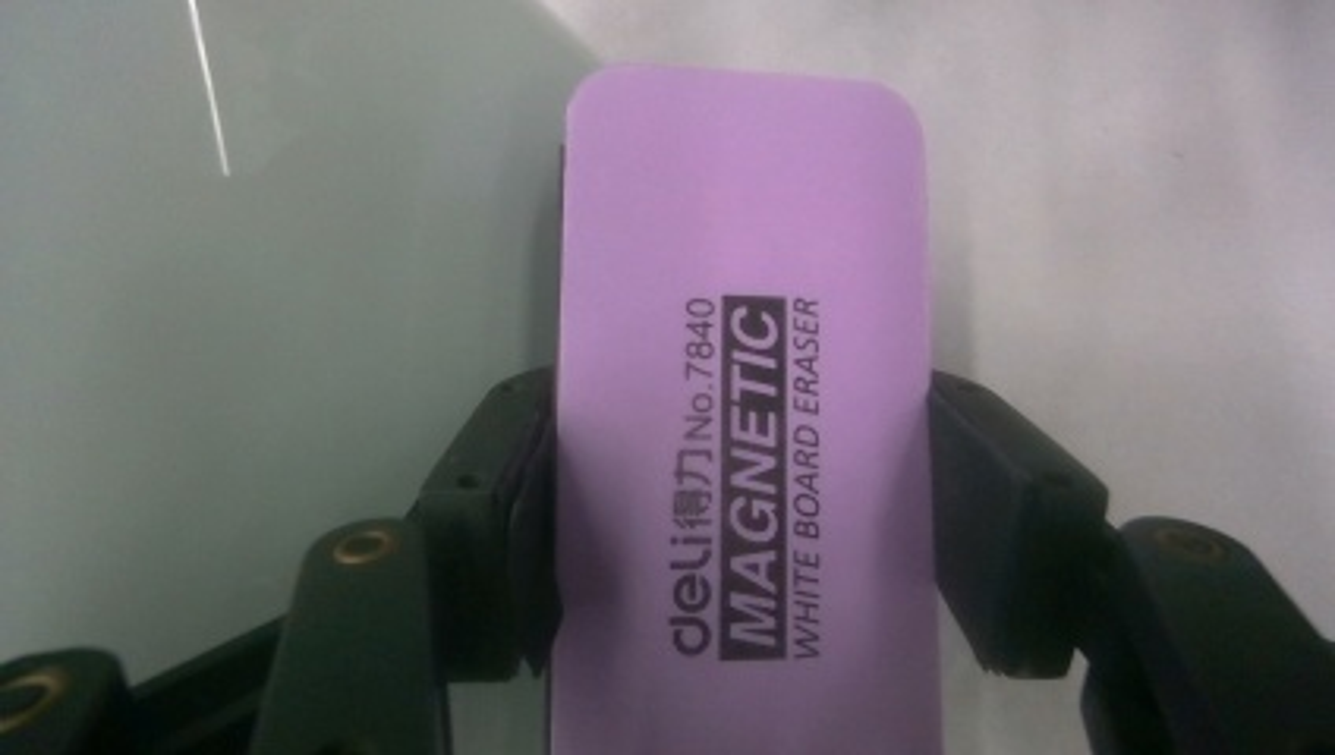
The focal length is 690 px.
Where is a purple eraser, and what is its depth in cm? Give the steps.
Location: (747, 637)
Opposite edges: (558, 410), (924, 410)
Apparent span = 924 − 558 = 366 px
Actual span ≈ 4.3 cm
Depth = focal length × actual span / apparent span = 690 × 4.3 / 366 = 8.1 cm
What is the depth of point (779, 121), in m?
0.085
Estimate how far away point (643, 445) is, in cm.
7.8
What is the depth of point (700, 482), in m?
0.078
